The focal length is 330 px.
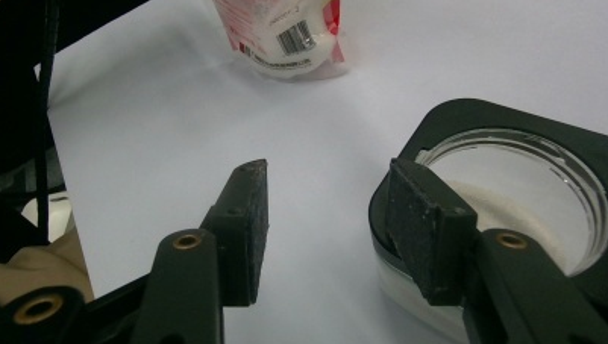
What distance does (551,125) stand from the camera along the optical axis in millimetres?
116

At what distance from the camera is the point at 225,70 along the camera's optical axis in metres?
0.31

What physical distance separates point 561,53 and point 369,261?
0.20 m

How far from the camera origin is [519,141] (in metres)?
0.12

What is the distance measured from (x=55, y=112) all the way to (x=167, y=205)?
0.21m

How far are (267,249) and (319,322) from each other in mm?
53

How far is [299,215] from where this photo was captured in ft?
0.70

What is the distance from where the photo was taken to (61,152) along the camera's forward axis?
0.30 m

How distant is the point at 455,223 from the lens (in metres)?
0.07

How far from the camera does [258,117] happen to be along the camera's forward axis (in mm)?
269

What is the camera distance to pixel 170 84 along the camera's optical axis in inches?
12.59

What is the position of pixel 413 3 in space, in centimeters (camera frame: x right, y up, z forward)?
(10.0, 15.4, 29.8)

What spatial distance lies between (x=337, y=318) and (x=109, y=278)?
15.6 centimetres

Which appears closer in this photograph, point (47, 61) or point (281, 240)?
point (281, 240)

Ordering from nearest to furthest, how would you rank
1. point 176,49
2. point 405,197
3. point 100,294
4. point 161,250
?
point 161,250, point 405,197, point 100,294, point 176,49

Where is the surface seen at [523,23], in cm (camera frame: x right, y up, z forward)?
(17.1, 11.6, 25.4)

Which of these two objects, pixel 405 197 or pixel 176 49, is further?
pixel 176 49

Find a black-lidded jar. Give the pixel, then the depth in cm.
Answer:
(526, 185), 18.7 cm
